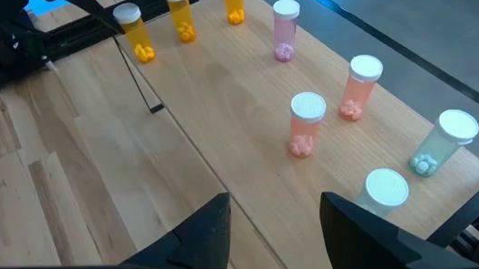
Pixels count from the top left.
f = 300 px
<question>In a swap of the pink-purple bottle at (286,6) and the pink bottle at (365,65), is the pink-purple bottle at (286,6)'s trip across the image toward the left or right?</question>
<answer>Right</answer>
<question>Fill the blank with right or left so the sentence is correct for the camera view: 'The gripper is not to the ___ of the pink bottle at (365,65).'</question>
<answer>Right</answer>
